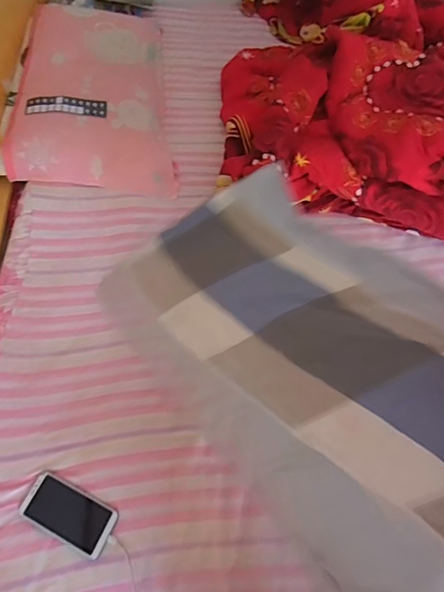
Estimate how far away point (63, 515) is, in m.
0.754
